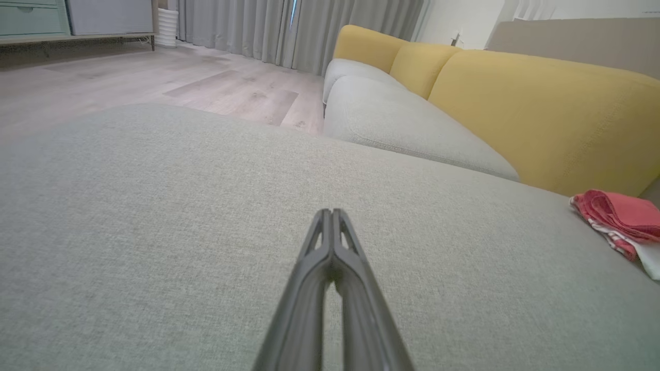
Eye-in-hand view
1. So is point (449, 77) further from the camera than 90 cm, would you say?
yep
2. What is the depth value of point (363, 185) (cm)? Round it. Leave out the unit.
31
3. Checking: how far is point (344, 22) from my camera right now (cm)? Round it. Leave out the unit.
311
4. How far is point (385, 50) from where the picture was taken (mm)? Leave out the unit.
2466
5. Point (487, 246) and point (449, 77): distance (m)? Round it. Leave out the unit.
1.41
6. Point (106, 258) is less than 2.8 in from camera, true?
nope
